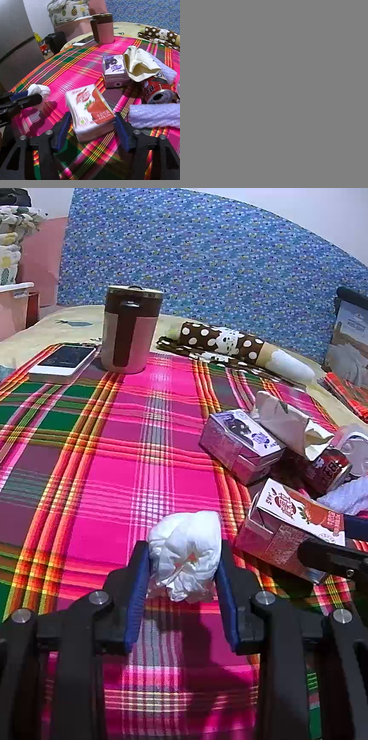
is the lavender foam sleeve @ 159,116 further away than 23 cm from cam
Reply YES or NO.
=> NO.
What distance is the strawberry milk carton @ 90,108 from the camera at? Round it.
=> About 11 cm.
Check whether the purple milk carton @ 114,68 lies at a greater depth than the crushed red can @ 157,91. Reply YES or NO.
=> YES.
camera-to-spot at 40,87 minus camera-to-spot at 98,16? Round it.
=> About -13 cm.
